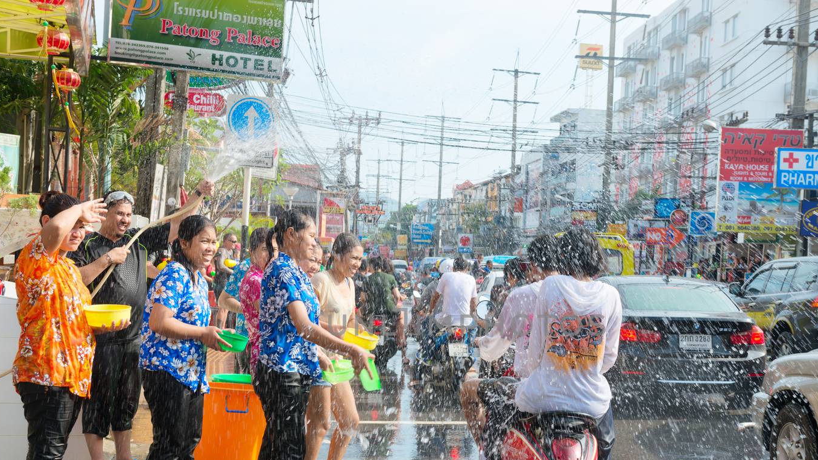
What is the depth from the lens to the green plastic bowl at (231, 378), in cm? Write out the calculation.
Opposite edges: (210, 377), (251, 379)
True size across the view ≈ 28.5 cm
Apparent size = √((251 − 210)² + (379 − 377)²) = 41 px
Focal length ≈ 930 px
Depth = focal length × true size ÷ apparent size = 930 × 28.5 ÷ 41 = 646.5 cm
